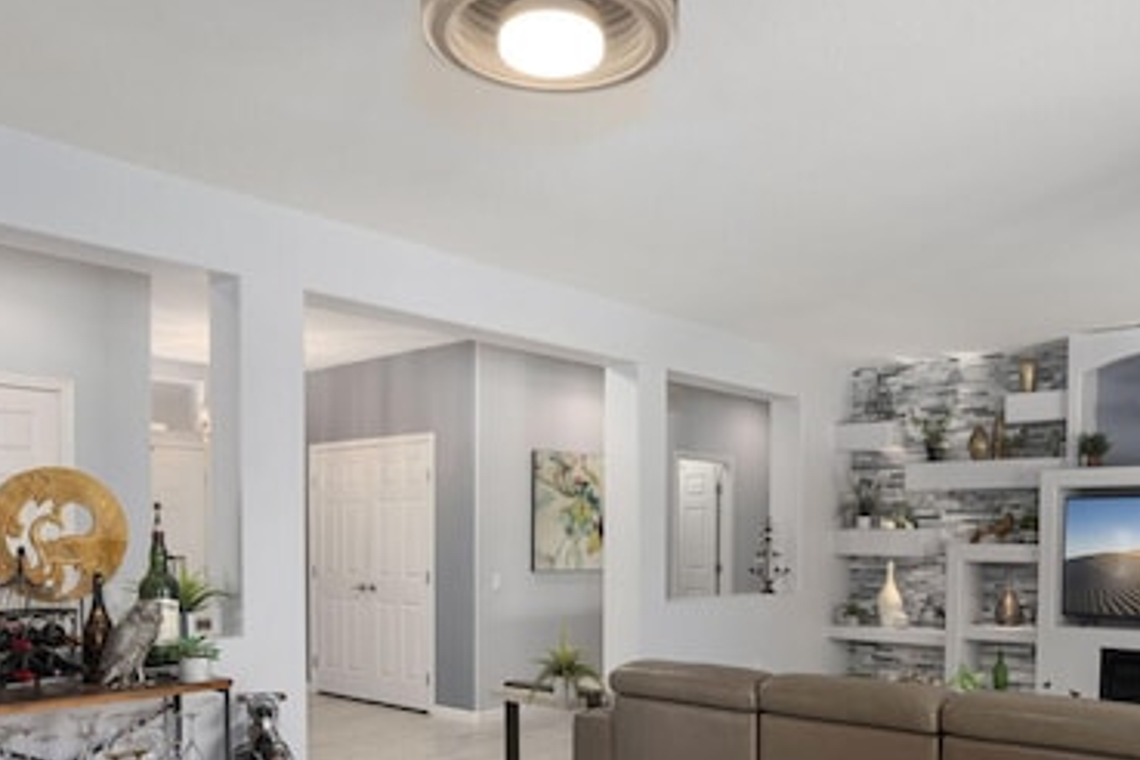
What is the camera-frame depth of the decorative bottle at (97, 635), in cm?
358.6
